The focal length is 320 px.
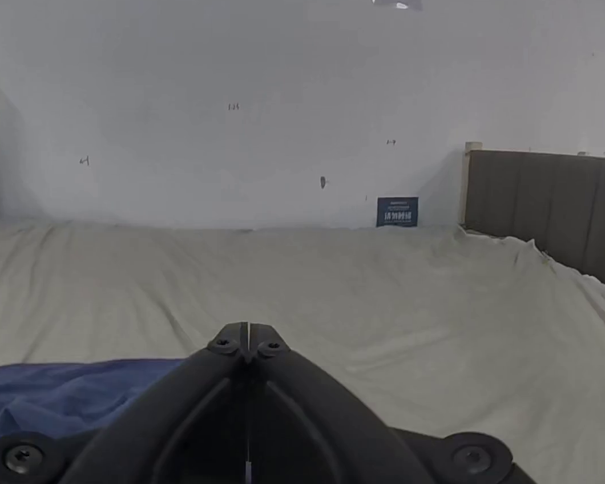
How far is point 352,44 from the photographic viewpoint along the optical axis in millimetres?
1081

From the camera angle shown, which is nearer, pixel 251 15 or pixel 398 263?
pixel 398 263

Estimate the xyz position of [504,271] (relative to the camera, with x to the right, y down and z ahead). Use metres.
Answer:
(0.498, 0.092, 0.715)

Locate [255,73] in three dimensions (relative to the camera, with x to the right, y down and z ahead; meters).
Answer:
(-0.162, -0.617, 1.076)

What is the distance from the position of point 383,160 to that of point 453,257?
52.7cm

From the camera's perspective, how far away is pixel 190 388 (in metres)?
0.08

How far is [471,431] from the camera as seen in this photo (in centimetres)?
32.6

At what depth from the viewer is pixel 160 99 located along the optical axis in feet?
3.48

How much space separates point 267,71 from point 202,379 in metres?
1.20

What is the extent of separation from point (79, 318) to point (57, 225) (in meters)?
0.77

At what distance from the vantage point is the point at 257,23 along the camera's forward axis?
1.02 meters

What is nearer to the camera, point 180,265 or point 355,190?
point 180,265

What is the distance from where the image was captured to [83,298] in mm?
543

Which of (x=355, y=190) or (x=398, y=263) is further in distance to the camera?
(x=355, y=190)

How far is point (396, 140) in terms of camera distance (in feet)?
3.94

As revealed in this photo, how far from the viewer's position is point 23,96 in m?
0.97

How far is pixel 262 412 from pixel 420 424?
1.139ft
